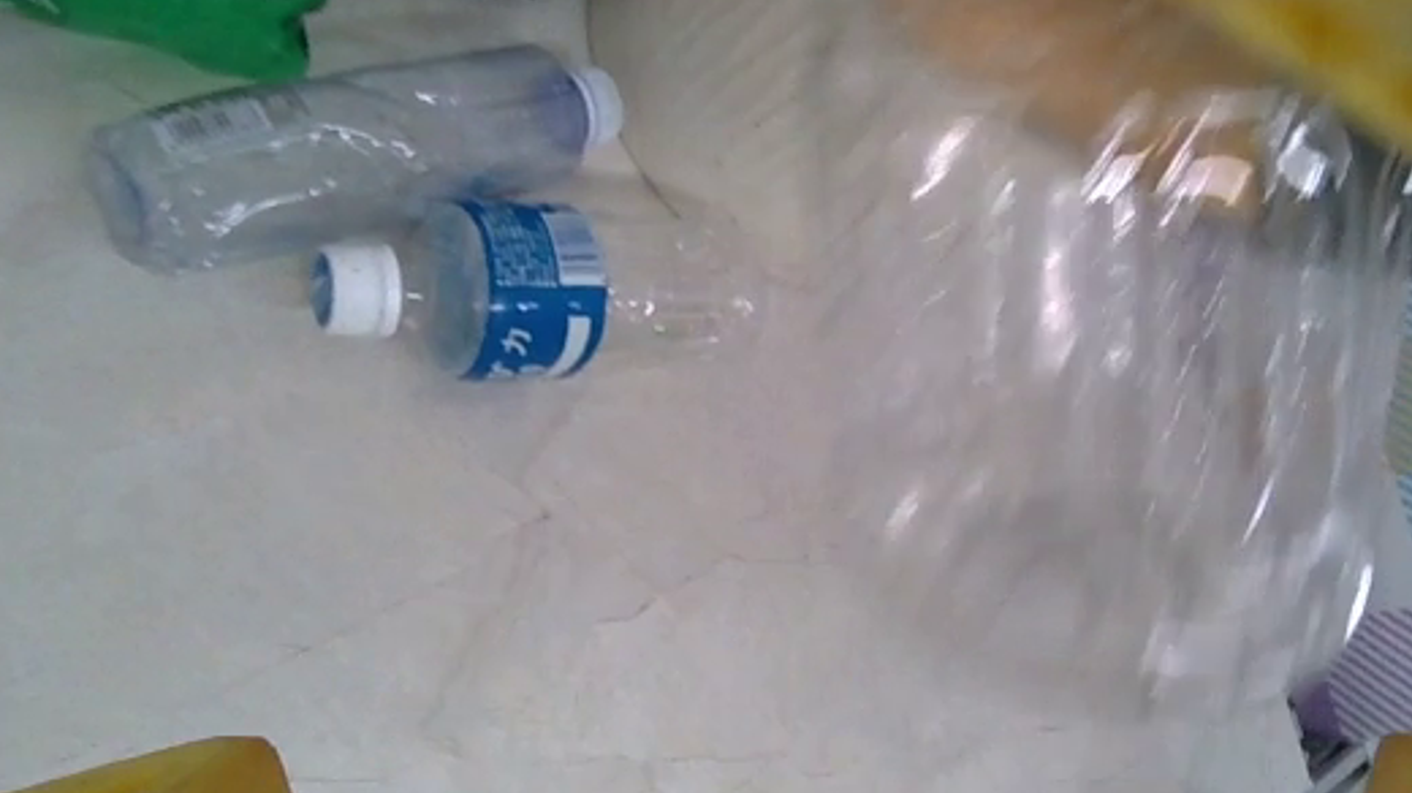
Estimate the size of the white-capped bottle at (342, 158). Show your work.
Real size ≈ 18.4 cm
Edge pixels: (99, 198), (622, 113)
Size in the image = √((622 − 99)² + (198 − 113)²) = 530 px
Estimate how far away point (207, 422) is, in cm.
34.2
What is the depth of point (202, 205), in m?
0.32
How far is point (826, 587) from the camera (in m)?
0.48
